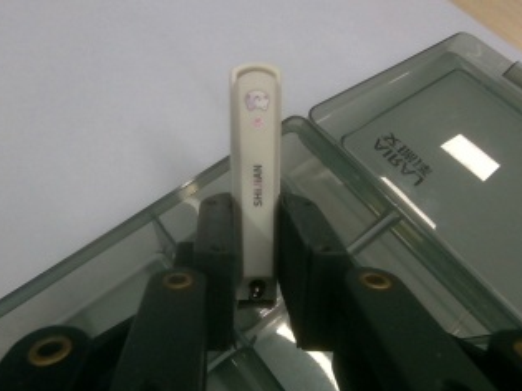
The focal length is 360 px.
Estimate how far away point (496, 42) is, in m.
0.214
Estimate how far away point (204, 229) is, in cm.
8.3
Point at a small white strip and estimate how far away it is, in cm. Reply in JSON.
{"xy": [459, 146], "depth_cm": 17.2}
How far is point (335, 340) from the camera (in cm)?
7.4
